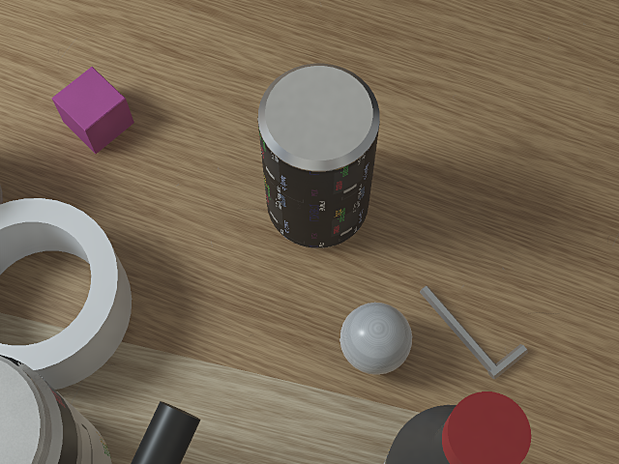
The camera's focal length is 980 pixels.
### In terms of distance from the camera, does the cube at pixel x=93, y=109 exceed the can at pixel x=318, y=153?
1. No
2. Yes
2. Yes

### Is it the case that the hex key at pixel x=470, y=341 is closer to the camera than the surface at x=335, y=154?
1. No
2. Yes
1. No

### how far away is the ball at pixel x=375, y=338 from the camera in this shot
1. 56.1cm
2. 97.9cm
1. 56.1cm

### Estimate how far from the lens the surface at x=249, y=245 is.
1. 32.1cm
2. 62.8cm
2. 62.8cm

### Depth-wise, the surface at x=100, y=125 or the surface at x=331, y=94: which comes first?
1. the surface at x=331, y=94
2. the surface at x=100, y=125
1. the surface at x=331, y=94

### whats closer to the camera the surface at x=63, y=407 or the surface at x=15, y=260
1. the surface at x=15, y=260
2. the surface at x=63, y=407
2. the surface at x=63, y=407

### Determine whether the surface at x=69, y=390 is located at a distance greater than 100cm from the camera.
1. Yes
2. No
2. No

